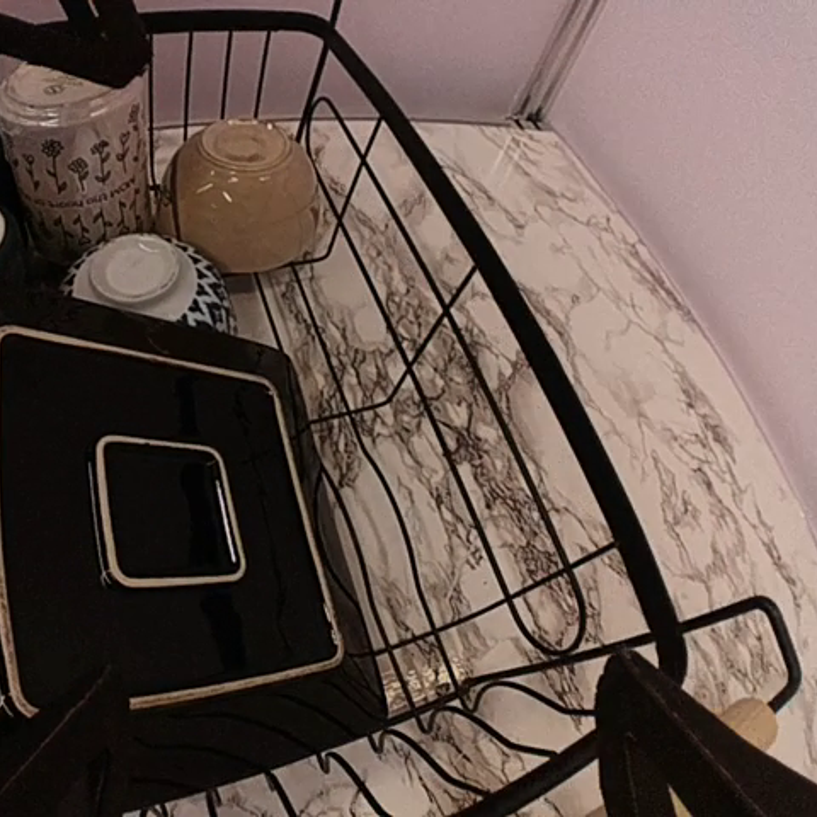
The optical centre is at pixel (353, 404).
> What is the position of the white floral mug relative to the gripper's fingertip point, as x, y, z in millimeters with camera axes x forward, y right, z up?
(169, -148, 194)
